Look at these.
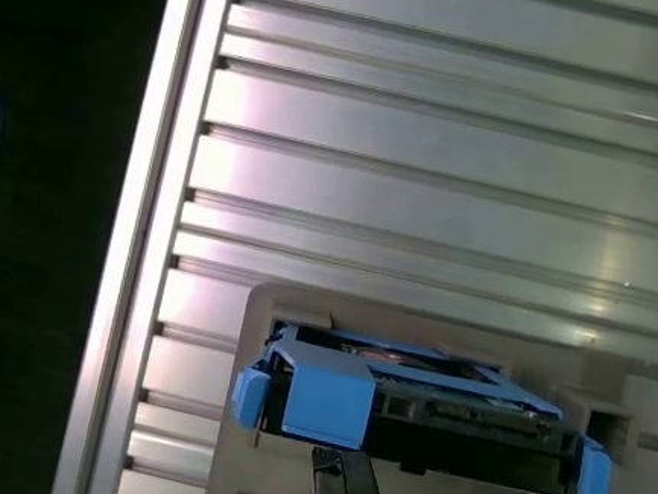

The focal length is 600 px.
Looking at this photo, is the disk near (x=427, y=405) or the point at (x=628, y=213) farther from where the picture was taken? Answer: The point at (x=628, y=213)
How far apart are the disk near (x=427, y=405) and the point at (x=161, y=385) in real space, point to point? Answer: ~0.20 meters
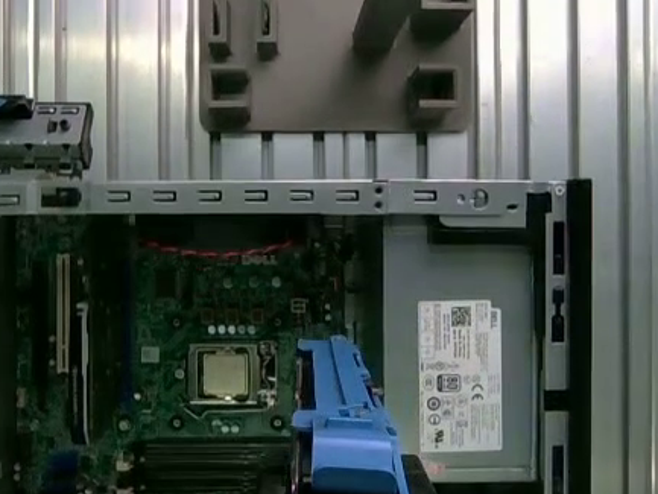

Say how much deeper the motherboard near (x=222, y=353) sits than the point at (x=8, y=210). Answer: ~0.16 meters
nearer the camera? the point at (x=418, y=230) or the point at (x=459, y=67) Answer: The point at (x=418, y=230)
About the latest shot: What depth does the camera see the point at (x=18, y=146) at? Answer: ~0.32 meters
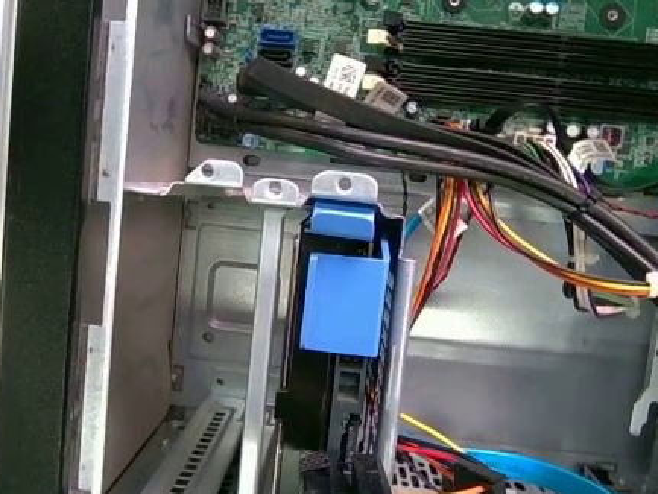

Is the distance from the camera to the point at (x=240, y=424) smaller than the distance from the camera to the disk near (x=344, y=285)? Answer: No
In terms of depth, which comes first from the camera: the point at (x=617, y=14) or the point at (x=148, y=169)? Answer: The point at (x=148, y=169)
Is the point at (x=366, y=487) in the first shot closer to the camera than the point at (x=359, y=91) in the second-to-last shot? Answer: Yes
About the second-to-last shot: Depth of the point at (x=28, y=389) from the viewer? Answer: ~0.43 meters
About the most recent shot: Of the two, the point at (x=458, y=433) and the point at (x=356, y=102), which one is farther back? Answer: The point at (x=458, y=433)
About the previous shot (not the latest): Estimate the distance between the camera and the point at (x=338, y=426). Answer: ~0.14 meters
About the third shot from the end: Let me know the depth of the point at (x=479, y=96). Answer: ~0.35 meters
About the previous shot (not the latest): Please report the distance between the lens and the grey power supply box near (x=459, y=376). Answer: ~0.31 meters
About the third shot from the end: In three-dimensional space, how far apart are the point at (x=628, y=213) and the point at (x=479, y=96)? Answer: ~0.11 meters
